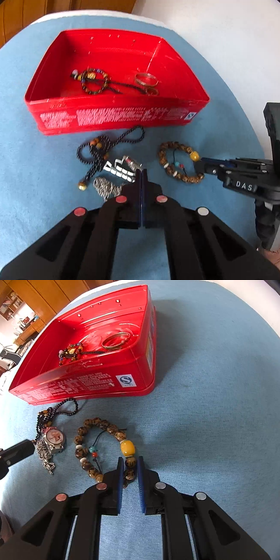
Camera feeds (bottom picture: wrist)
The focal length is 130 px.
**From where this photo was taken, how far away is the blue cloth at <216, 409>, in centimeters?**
12.1 cm.

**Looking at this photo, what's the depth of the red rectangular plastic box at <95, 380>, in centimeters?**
12.2 cm.

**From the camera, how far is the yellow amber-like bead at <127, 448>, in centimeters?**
11.8 cm.

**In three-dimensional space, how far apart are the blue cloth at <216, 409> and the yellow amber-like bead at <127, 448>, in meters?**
0.098 m.

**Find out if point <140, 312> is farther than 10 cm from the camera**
Yes.

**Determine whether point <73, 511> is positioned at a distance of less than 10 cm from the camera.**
Yes.

